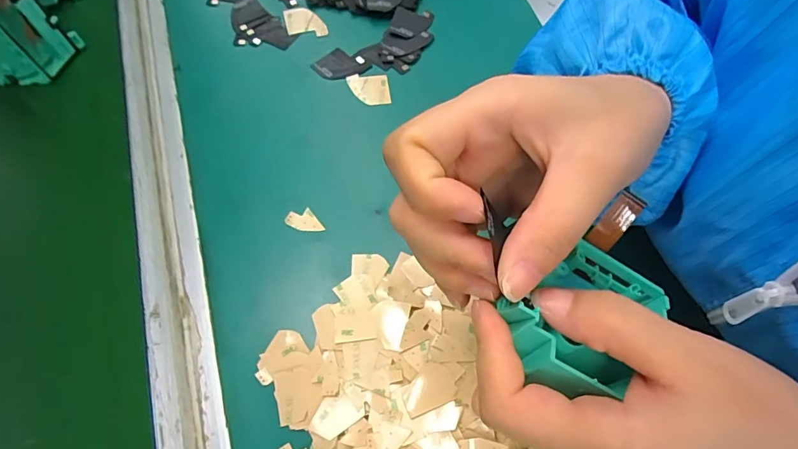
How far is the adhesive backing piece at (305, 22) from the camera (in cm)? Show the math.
Endpoints: (284, 23), (327, 25)
Physical size ≈ 3.6 cm
Size in the image = sqrt((327 - 284)^2 + (25 - 23)^2) = 43 px
Focal length ≈ 450 px
Distance from the camera = focal length * physical size / size in the image = 450 * 3.6 / 43 = 37.7 cm
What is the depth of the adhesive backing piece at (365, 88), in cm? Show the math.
Endpoints: (347, 84), (389, 84)
Physical size ≈ 3.3 cm
Size in the image = 389 - 347 = 42 px
Distance from the camera = focal length * physical size / size in the image = 450 * 3.3 / 42 = 35.4 cm
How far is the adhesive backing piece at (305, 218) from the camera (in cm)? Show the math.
Endpoints: (284, 222), (320, 222)
Physical size ≈ 2.5 cm
Size in the image = 320 - 284 = 36 px
Distance from the camera = focal length * physical size / size in the image = 450 * 2.5 / 36 = 31.2 cm
